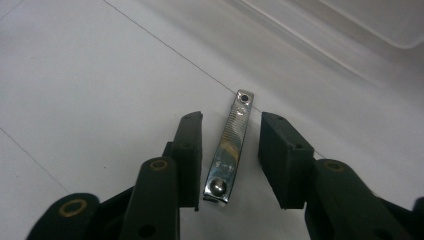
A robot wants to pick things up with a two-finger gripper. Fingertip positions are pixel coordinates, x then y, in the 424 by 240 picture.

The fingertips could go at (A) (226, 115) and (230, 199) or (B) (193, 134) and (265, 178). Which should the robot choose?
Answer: B

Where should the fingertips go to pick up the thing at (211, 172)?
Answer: [[198, 132], [264, 153]]

